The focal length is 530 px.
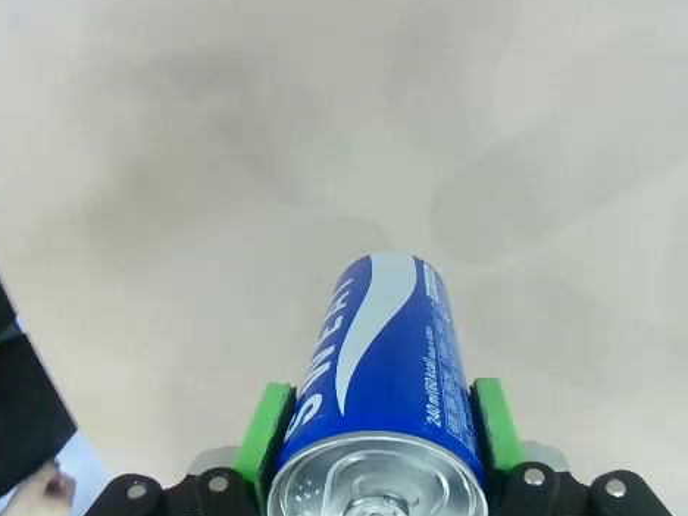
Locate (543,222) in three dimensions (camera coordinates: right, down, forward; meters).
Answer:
(0.104, -0.018, 0.266)

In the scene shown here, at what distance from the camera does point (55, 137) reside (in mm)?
305

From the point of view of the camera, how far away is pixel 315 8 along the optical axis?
25.2 cm

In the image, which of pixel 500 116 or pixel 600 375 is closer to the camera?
pixel 500 116

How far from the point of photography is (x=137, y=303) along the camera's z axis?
1.093 ft

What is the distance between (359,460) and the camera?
0.105 metres

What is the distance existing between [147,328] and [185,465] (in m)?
0.117

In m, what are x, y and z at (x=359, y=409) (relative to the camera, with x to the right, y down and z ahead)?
(0.003, 0.031, 0.108)

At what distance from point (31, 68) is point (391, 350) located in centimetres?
30.9

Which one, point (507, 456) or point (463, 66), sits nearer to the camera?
point (507, 456)

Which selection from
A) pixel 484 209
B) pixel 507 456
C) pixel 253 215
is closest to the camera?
pixel 507 456

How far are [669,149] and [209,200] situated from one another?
256 millimetres

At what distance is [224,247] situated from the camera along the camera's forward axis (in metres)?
0.307

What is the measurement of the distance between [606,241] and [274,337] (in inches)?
7.87

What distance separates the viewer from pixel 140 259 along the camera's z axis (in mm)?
321

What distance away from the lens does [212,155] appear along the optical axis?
28.9 centimetres

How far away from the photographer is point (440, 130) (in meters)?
0.262

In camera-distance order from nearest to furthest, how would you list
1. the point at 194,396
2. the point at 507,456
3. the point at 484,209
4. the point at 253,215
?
the point at 507,456 → the point at 484,209 → the point at 253,215 → the point at 194,396

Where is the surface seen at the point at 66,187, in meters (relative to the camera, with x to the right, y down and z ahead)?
(-0.181, -0.046, 0.315)

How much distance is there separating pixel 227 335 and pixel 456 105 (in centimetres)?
19.4

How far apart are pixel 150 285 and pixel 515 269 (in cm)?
22.1

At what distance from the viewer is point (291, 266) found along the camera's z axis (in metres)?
0.302

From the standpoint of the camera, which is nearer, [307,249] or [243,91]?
[243,91]
